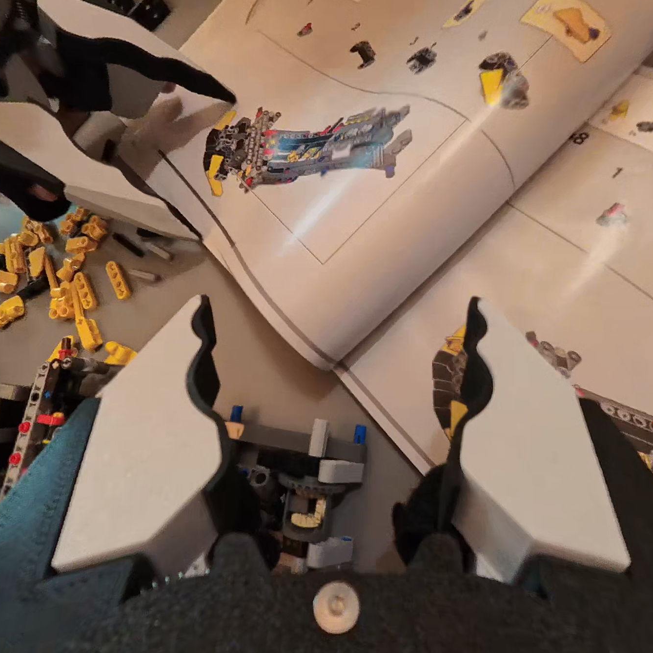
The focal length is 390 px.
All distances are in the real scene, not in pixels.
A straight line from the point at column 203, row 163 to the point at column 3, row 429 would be 194 mm long.
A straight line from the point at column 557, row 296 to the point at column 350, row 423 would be 105 mm long.
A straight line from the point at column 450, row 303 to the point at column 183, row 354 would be 118 mm long.
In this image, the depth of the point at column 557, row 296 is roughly 158 mm.
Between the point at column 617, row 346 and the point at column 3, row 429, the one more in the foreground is the point at column 617, row 346.
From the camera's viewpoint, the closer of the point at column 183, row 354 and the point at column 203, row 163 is the point at column 183, row 354.
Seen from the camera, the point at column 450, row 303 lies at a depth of 174 mm.
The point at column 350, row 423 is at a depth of 182 mm.
